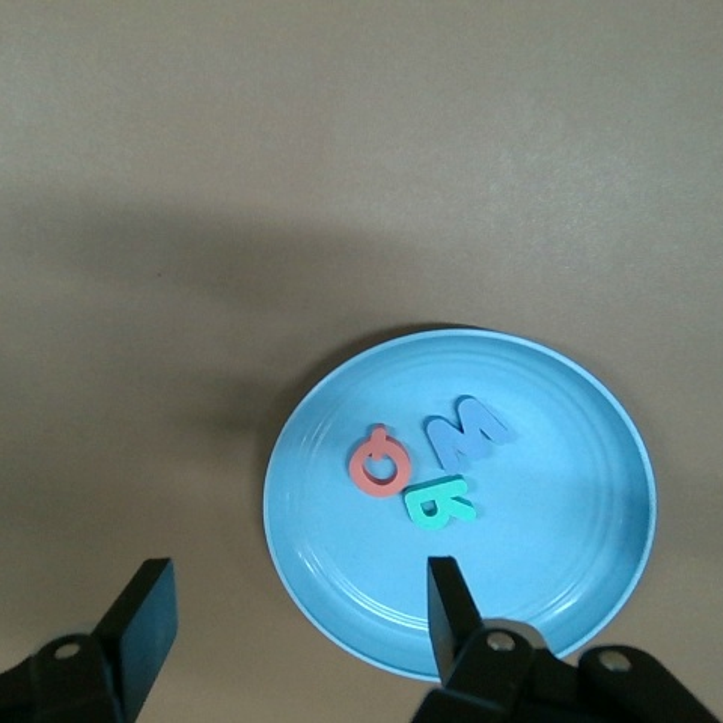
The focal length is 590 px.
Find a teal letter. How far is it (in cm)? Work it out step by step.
Location: (434, 500)
Opposite edges: (409, 511), (461, 497)
Size in the image = √((461 - 409)² + (511 - 497)²) = 54 px
Actual size ≈ 2.8 cm
Distance = focal length · actual size / size in the image = 590 · 2.8 / 54 = 30.6 cm
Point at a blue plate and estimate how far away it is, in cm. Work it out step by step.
Location: (491, 413)
Opposite edges: (266, 535), (650, 465)
Size in the image = √((650 - 266)² + (535 - 465)²) = 390 px
Actual size ≈ 19.4 cm
Distance = focal length · actual size / size in the image = 590 · 19.4 / 390 = 29.3 cm
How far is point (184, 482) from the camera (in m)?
0.33
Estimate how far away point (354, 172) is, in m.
0.28
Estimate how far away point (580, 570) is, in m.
0.31
